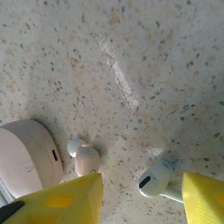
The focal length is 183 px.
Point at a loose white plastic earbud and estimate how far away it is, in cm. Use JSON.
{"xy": [155, 179], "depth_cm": 10.4}
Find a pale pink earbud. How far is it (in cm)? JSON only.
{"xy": [85, 159], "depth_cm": 11.5}
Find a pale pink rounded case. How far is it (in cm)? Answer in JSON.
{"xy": [22, 161], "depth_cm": 11.8}
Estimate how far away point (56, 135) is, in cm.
13.2
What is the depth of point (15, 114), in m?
0.141
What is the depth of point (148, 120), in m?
0.103
